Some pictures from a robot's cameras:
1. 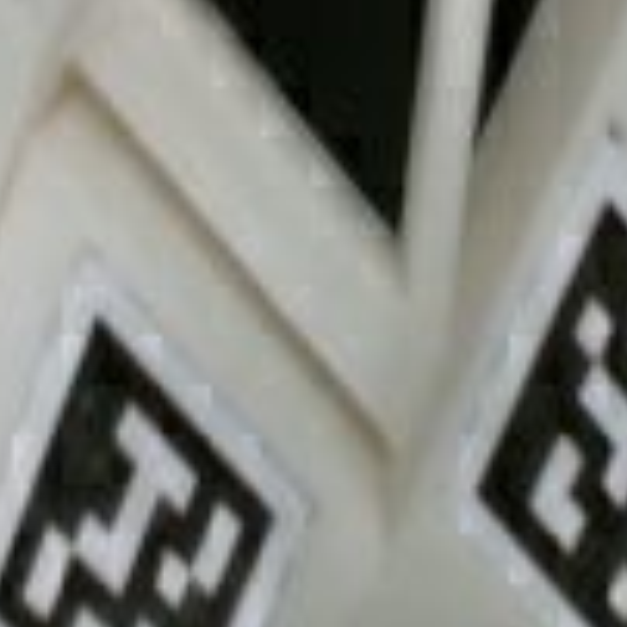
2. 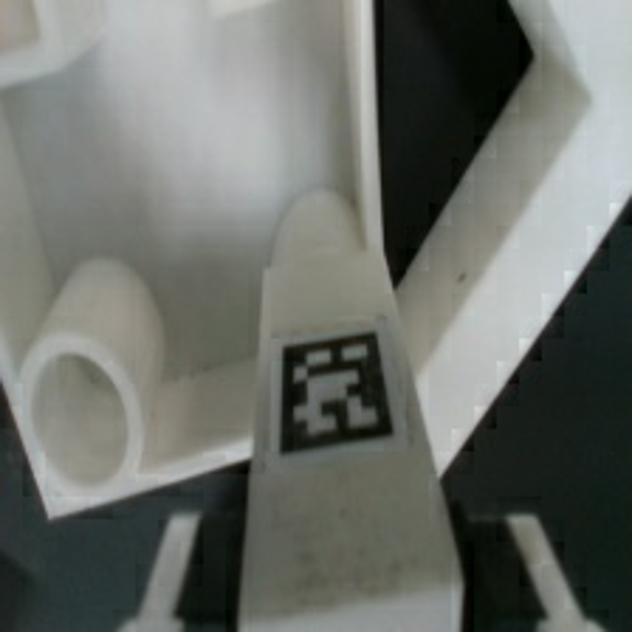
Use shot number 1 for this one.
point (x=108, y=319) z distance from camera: 3.6 in
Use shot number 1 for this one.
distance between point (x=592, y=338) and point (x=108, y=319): 1.8 in
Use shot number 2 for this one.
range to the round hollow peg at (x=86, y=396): 5.6 in
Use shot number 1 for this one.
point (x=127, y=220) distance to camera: 3.6 in
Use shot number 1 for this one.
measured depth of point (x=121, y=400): 3.7 in
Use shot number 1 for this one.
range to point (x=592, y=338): 3.6 in
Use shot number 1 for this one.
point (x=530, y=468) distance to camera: 3.7 in
